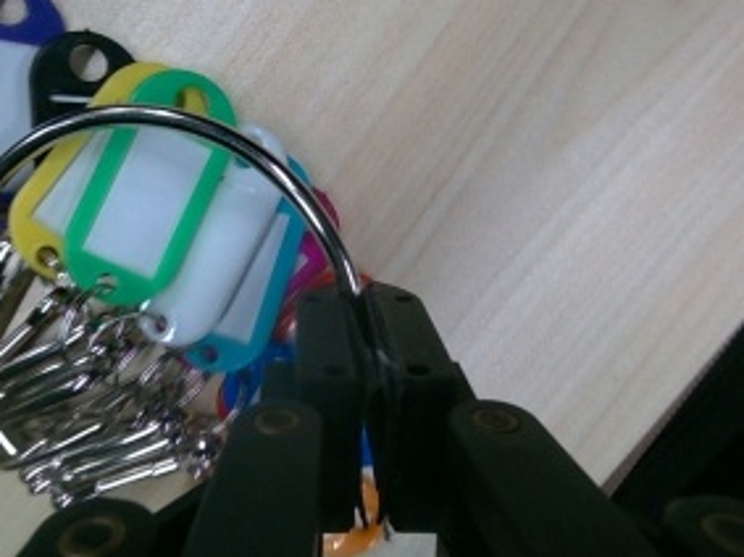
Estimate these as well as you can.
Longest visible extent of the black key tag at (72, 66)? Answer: About 1.9 centimeters.
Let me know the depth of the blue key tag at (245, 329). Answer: About 11.9 centimeters.
